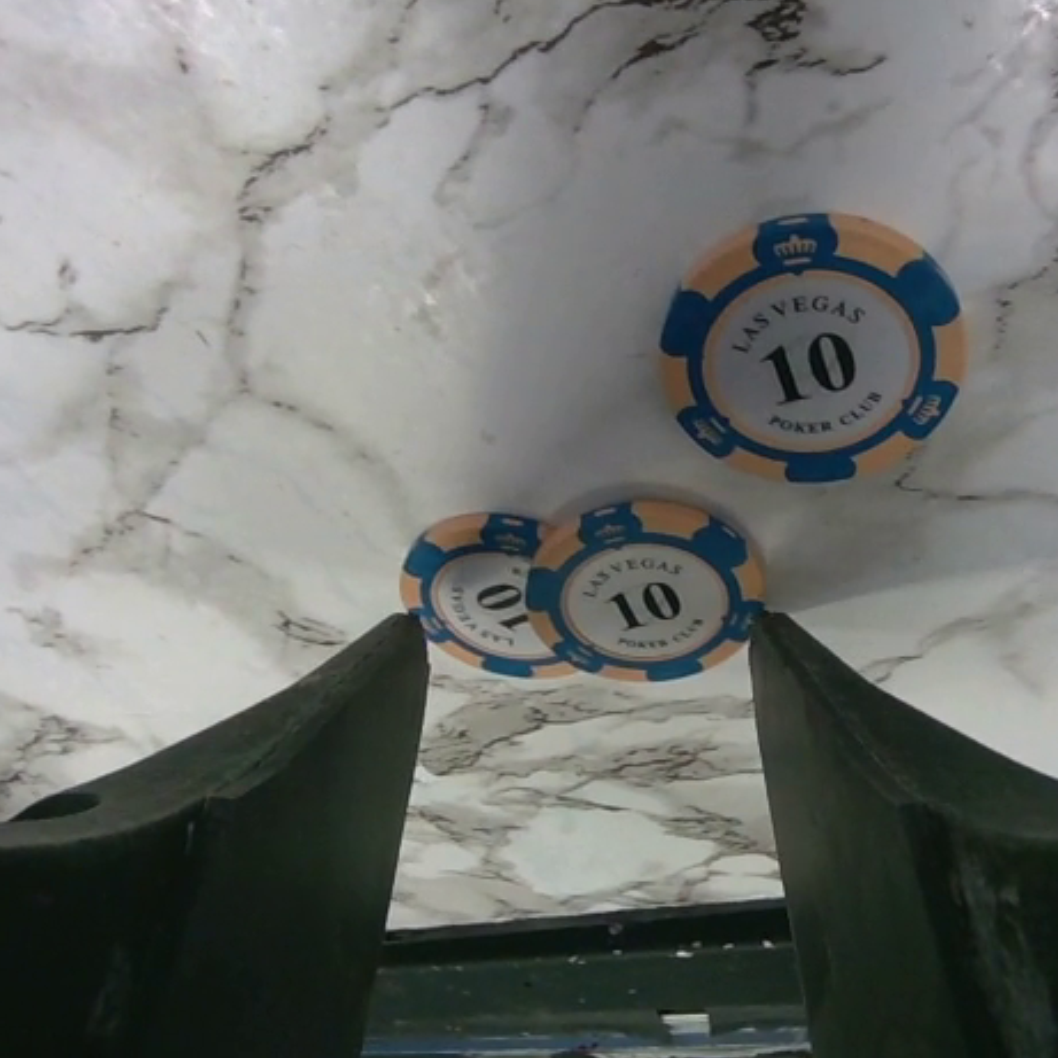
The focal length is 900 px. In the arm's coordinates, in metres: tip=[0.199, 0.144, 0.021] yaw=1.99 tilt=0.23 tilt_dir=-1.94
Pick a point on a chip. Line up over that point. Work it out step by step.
Chip: at (815, 336)
Where the gripper would land: (598, 596)
Gap right in the picture ~ 0.030 m
Gap up in the picture ~ 0.052 m
Picture right, in the arm's axes = (cos(yaw), sin(yaw)) = (cos(1.99), sin(1.99)) = (-0.407, 0.913)
Picture up, in the arm's axes = (-sin(yaw), cos(yaw)) = (-0.913, -0.407)
Move = gap right * picture right + gap up * picture up = 0.030 * (-0.407, 0.913) + 0.052 * (-0.913, -0.407) = (-0.060, 0.006) m
Target = tip + move = (0.199, 0.144) + (-0.060, 0.006) = (0.139, 0.150) m
Length of the move = sqrt((-0.060)**2 + 0.006**2) = 0.060 m
Lined up before the move (within 0.02 m)? 0.060 >= 0.02, so no
